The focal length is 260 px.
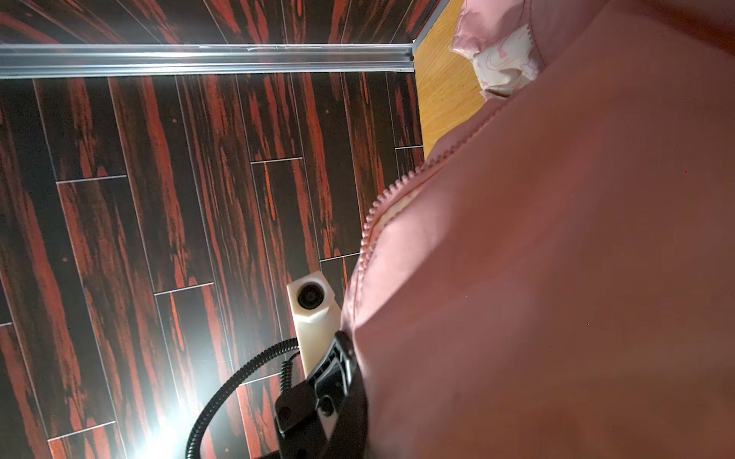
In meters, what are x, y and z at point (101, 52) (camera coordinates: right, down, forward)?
(-0.485, -0.289, 0.455)

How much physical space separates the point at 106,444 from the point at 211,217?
479mm

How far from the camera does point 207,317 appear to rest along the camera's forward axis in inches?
21.85

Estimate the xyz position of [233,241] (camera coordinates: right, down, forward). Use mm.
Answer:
(-308, 30, 558)

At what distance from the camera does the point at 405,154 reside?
2.127ft

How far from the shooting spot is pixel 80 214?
1.599ft

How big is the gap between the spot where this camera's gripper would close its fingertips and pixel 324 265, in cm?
53.5

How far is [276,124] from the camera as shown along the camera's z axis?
0.565 m

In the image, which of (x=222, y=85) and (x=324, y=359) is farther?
(x=222, y=85)

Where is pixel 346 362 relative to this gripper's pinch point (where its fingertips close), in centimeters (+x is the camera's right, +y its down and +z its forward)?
(-1.0, -0.1, 0.5)

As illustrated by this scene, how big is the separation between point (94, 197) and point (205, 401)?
450mm

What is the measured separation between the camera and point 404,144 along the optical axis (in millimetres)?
646

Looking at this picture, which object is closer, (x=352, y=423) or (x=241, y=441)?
(x=352, y=423)

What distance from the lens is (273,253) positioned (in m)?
0.582

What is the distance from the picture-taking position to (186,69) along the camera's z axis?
50.8 cm

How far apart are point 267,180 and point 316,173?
4.23 inches

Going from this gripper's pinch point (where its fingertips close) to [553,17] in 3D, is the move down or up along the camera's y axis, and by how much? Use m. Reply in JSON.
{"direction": "up", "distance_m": 0.184}

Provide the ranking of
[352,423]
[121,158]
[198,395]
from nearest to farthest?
1. [352,423]
2. [121,158]
3. [198,395]

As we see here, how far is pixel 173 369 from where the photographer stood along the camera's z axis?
54.5cm

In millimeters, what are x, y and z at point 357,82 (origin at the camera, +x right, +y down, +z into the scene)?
(-40, -321, 606)

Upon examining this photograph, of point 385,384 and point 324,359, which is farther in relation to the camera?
point 324,359

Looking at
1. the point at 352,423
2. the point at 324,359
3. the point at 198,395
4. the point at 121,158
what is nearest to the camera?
the point at 352,423

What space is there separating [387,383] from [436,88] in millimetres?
511

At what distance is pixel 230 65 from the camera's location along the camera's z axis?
52.3cm

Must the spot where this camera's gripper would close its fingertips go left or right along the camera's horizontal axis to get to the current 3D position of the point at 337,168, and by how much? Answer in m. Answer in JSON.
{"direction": "left", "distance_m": 0.087}

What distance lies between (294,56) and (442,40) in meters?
0.306

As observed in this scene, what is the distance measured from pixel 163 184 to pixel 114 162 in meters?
0.088
